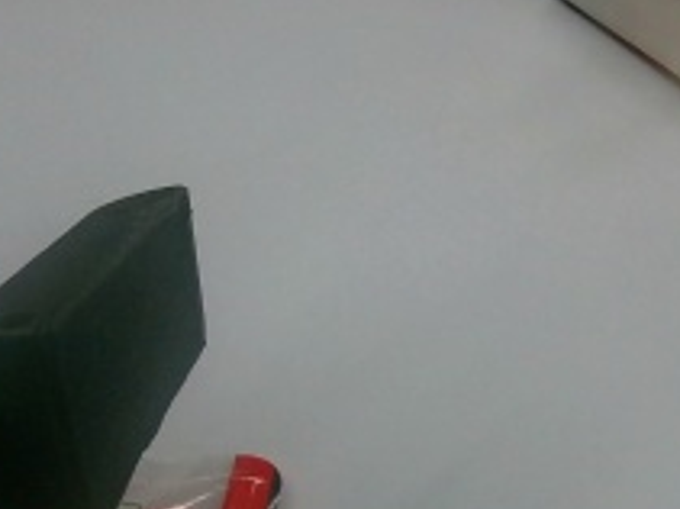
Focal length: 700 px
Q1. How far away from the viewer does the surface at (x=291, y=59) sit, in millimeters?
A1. 368 mm.

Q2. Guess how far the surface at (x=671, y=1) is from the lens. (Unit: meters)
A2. 0.364 m.

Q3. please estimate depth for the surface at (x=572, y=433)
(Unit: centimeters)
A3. 23.5 cm.

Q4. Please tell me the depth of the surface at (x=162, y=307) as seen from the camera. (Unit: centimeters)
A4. 9.0 cm.

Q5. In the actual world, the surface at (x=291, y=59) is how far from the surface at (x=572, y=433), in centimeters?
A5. 23.5 cm.

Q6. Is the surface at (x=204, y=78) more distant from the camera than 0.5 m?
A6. Nope.

